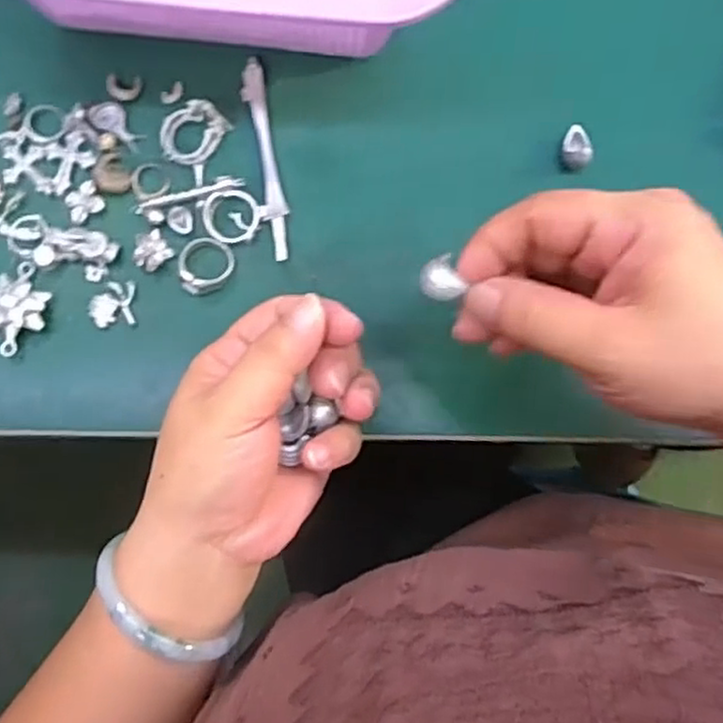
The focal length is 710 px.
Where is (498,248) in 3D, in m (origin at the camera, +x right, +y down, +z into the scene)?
(0.048, -0.039, 0.261)

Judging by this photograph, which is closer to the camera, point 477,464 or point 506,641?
point 506,641

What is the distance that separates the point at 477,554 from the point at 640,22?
278mm

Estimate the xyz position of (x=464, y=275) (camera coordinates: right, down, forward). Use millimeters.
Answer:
(37, -31, 268)

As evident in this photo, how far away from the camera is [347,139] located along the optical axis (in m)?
0.352

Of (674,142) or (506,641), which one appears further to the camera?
(674,142)

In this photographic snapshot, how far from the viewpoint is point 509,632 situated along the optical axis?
234 millimetres

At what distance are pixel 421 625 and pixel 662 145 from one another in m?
0.262

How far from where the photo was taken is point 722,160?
370mm

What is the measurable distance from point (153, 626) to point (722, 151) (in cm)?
34.3

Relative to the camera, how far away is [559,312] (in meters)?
0.245

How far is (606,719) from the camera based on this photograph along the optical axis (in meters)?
0.195

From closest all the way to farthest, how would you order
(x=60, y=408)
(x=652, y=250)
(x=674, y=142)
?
(x=652, y=250), (x=60, y=408), (x=674, y=142)

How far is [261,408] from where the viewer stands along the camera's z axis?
25.3 cm

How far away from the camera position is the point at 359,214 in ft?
1.138

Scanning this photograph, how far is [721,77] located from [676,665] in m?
0.296

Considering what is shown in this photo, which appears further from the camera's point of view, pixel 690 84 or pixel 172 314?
pixel 690 84

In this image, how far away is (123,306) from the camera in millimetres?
331

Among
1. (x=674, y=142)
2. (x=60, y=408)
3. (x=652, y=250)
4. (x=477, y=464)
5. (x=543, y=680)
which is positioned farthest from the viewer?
(x=477, y=464)

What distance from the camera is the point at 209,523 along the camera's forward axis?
0.253 m

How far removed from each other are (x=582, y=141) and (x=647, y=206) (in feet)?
0.429

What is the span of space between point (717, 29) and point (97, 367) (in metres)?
0.346

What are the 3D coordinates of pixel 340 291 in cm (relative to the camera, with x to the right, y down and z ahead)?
(-1.1, -3.3, 34.1)
